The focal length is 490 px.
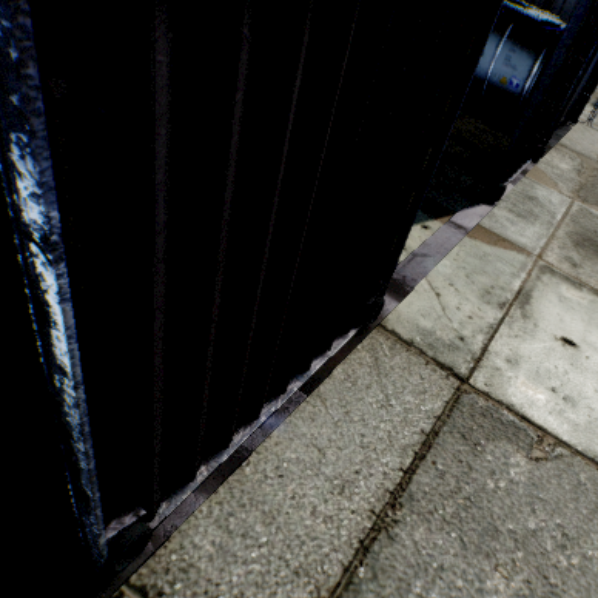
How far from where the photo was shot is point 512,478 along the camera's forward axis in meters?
5.43

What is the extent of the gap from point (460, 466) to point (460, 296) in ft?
11.1

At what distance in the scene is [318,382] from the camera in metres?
5.97

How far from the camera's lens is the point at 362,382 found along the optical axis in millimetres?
6167

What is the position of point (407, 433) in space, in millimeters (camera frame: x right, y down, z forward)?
(1309, 1627, 5672)

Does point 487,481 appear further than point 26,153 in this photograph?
Yes

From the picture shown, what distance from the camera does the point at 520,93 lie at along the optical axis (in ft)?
51.5

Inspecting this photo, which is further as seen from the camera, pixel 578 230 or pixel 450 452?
pixel 578 230

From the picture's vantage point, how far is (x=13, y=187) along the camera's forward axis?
194cm

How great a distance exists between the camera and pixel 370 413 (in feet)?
19.1

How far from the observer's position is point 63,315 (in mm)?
2208

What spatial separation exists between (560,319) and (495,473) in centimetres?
393

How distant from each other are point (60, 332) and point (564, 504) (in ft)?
18.3

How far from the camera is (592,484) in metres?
5.56

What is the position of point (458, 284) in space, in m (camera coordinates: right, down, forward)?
(2.80, -0.23, 8.32)

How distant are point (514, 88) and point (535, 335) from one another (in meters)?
11.4

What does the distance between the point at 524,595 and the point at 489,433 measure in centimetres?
192

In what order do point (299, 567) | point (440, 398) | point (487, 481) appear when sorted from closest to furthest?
point (299, 567), point (487, 481), point (440, 398)

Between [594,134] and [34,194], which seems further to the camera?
[594,134]

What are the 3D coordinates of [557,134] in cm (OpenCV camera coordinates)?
(906, -570, 1659)

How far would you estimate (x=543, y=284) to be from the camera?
8.92 meters

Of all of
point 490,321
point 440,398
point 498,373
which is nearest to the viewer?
point 440,398

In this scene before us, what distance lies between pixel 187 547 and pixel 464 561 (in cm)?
266
